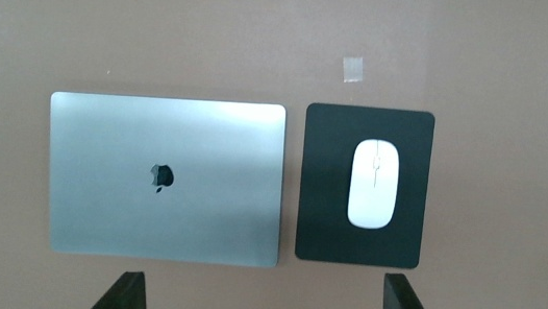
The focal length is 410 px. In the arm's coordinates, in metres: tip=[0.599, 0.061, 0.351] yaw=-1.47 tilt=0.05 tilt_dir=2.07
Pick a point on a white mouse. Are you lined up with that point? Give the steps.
White mouse: at (374, 180)
Where the gripper would land: (296, 148)
Gap right in the picture: about 0.100 m
Gap up in the picture: about -0.042 m
Picture right, in the arm's axes = (cos(yaw), sin(yaw)) = (cos(-1.47), sin(-1.47)) = (0.101, -0.995)
Picture up, in the arm's axes = (-sin(yaw), cos(yaw)) = (0.995, 0.101)
Move = gap right * picture right + gap up * picture up = 0.100 * (0.101, -0.995) + (-0.042) * (0.995, 0.101) = (-0.032, -0.104) m
New position = tip + move = (0.599, 0.061) + (-0.032, -0.104) = (0.567, -0.043) m
Distance to move = sqrt((-0.032)^2 + (-0.104)^2) = 0.109 m
Lined up (within 0.02 m)? 0.109 >= 0.02, so no
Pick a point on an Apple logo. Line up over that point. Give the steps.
Apple logo: at (164, 176)
Where the gripper would land: (296, 148)
Gap right in the picture: about -0.170 m
Gap up in the picture: about -0.033 m
Picture right, in the arm's axes = (cos(yaw), sin(yaw)) = (cos(-1.47), sin(-1.47)) = (0.101, -0.995)
Picture up, in the arm's axes = (-sin(yaw), cos(yaw)) = (0.995, 0.101)
Move = gap right * picture right + gap up * picture up = -0.170 * (0.101, -0.995) + (-0.033) * (0.995, 0.101) = (-0.050, 0.166) m
New position = tip + move = (0.599, 0.061) + (-0.050, 0.166) = (0.549, 0.227) m
Distance to move = sqrt((-0.050)^2 + 0.166^2) = 0.173 m
Already lined up (within 0.02 m)? 0.173 >= 0.02, so no
